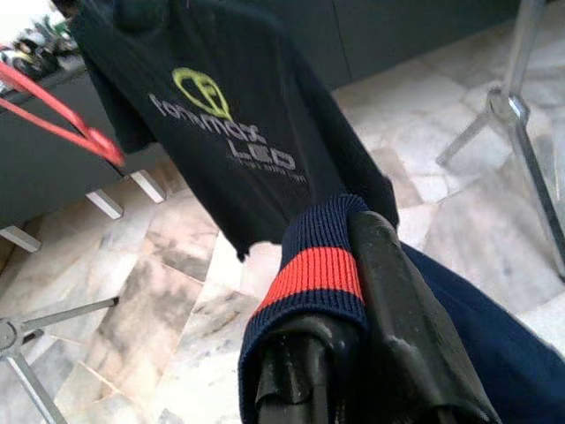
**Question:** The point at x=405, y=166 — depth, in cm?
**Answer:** Its depth is about 102.4 cm.

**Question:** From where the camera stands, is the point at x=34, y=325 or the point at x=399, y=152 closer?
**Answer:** The point at x=34, y=325 is nearer.

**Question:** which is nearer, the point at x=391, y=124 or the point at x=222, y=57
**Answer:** the point at x=222, y=57

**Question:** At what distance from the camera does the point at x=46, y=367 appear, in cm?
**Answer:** 102.4 cm.

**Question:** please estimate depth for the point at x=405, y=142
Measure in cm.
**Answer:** About 107.8 cm from the camera.

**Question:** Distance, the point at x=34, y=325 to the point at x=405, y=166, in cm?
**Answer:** My estimate is 102.3 cm.

